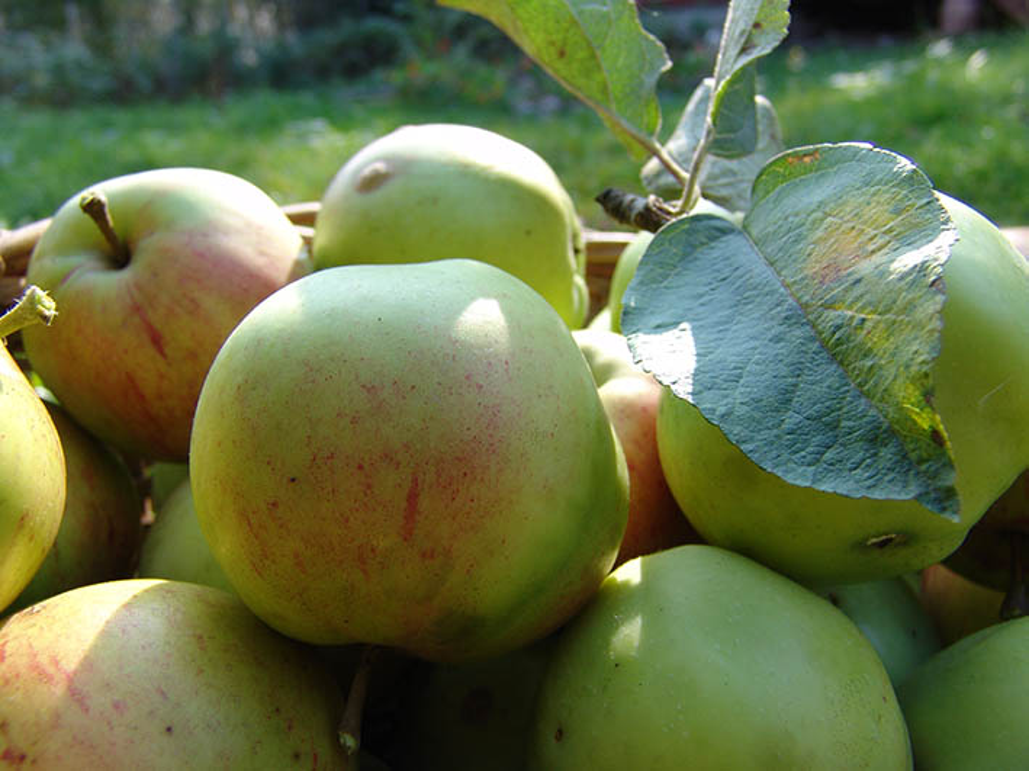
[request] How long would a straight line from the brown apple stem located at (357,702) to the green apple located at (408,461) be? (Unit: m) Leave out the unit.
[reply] 0.048
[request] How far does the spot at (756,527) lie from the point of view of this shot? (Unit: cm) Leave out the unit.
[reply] 26.5
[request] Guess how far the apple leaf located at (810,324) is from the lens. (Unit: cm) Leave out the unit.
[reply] 24.8
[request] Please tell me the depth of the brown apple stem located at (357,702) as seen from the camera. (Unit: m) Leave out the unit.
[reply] 0.251
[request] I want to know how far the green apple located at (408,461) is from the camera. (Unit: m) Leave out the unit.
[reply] 0.232
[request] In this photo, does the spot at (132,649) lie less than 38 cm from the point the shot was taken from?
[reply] yes
